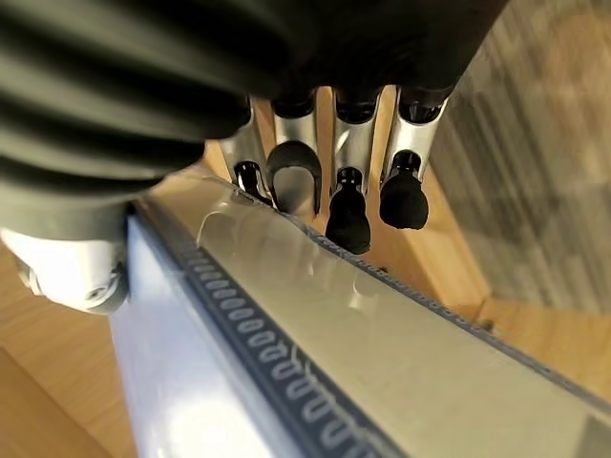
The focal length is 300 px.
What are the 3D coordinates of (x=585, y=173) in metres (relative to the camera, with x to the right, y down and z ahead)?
(0.537, -0.127, 0.540)

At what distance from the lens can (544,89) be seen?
1.685ft

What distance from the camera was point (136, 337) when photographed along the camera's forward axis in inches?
3.88

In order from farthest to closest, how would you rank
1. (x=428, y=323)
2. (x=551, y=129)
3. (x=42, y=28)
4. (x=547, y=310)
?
(x=547, y=310), (x=551, y=129), (x=428, y=323), (x=42, y=28)

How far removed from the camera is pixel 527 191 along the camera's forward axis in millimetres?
618

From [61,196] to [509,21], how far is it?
2.295 ft

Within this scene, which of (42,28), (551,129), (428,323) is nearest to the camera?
(42,28)

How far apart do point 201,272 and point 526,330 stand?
0.778 metres

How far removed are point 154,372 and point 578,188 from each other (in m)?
0.761

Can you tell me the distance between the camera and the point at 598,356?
0.520 metres

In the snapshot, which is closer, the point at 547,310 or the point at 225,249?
the point at 225,249

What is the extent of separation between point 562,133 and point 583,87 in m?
0.078

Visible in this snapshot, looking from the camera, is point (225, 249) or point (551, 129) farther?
point (551, 129)

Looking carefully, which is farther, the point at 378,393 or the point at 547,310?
the point at 547,310

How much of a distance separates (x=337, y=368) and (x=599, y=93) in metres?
0.700

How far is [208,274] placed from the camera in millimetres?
60

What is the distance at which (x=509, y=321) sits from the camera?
0.658 metres

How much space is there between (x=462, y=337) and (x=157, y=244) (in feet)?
0.215

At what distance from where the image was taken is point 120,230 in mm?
76

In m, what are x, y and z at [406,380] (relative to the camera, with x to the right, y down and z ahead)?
(0.018, 0.022, 0.047)

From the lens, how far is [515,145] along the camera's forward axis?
588 mm

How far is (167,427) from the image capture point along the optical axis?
8.5 cm

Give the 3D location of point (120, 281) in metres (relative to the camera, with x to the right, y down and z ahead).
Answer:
(-0.049, 0.011, 0.087)
